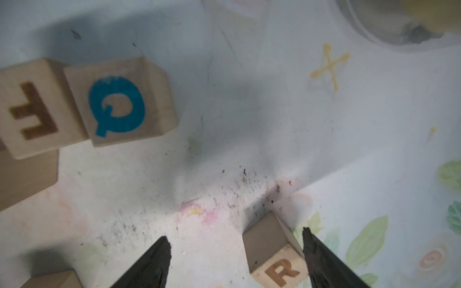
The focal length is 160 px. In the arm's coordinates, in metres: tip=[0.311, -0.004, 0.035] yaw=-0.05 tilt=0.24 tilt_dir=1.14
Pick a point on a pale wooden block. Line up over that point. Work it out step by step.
Pale wooden block: pixel (42, 125)
Going straight down, the gripper lands at: (235, 213)
Offset right in the picture ≈ -0.081 m
Offset up in the picture ≈ 0.065 m
Picture right, in the arm's axes = (cos(yaw), sin(yaw)) = (cos(-0.05), sin(-0.05)) = (0.999, -0.050)
Picture up, in the arm's axes = (-sin(yaw), cos(yaw)) = (0.050, 0.999)
Move = offset right · picture right + offset up · picture up = -0.081 · (0.999, -0.050) + 0.065 · (0.050, 0.999) = (-0.078, 0.069) m
New position = tip + move = (0.311, -0.004) + (-0.078, 0.069) = (0.233, 0.065) m
Distance to move = √((-0.078)² + 0.069²) = 0.104 m
Lined up before moving (within 0.02 m)? 0.104 ≥ 0.02, so no
